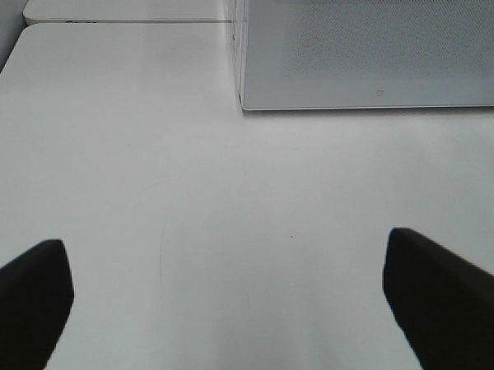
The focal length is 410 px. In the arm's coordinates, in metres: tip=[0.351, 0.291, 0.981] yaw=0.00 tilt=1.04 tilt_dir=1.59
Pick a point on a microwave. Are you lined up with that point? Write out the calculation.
Microwave: pixel (306, 53)
Where the gripper would land if lowered vertically: below the picture
Error right in the picture ~ 0.090 m
Error up in the picture ~ 0.356 m
Picture right, in the arm's axes = (cos(yaw), sin(yaw)) = (cos(0.00), sin(0.00)) = (1.000, 0.000)
Picture up, in the arm's axes = (-sin(yaw), cos(yaw)) = (0.000, 1.000)
Move = error right * picture right + error up * picture up = 0.090 * (1.000, 0.000) + 0.356 * (0.000, 1.000) = (0.090, 0.356) m
New position = tip + move = (0.351, 0.291) + (0.090, 0.356) = (0.441, 0.647) m
Distance to move = sqrt(0.090**2 + 0.356**2) = 0.367 m
Lined up (within 0.02 m)? 0.367 >= 0.02, so no
